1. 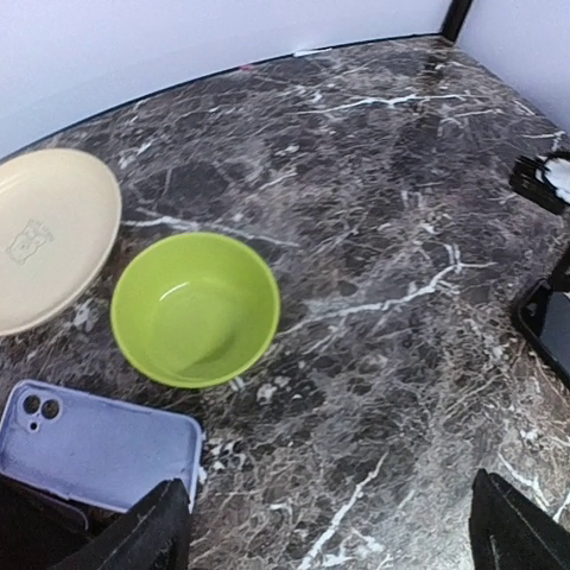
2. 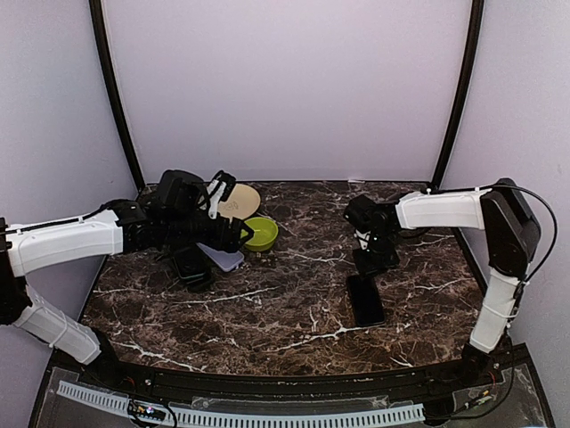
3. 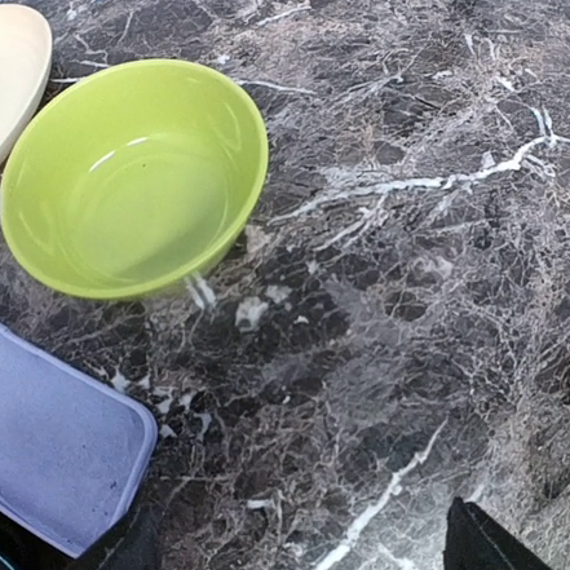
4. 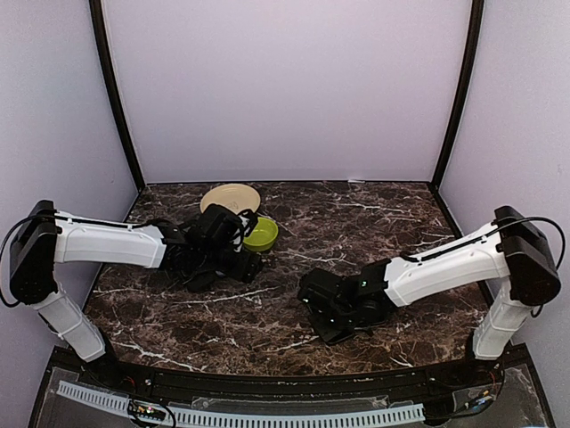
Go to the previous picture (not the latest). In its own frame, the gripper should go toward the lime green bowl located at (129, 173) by 8.3 cm to the left and 6.1 cm up.
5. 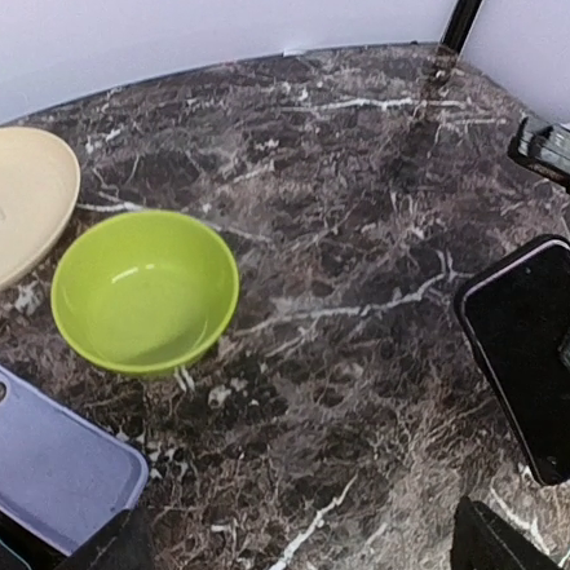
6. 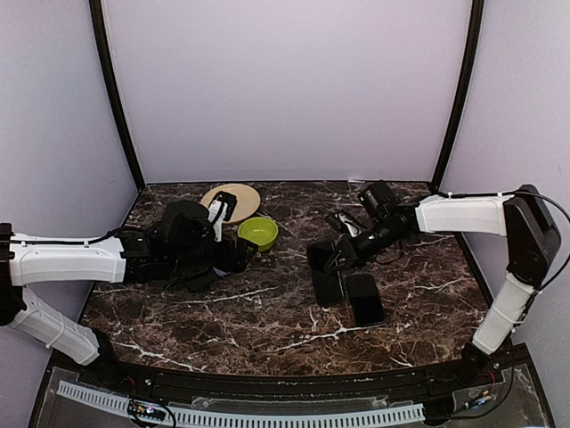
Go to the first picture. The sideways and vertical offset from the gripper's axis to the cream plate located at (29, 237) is 27.2 cm to the left and 0.4 cm up.
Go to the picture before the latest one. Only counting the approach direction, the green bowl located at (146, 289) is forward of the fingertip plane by 20.4 cm.
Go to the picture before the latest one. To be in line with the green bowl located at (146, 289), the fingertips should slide 10.3 cm to the left.
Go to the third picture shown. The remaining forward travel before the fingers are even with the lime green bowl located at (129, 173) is 14.5 cm.
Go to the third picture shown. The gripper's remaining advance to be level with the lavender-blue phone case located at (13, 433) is 6.6 cm.
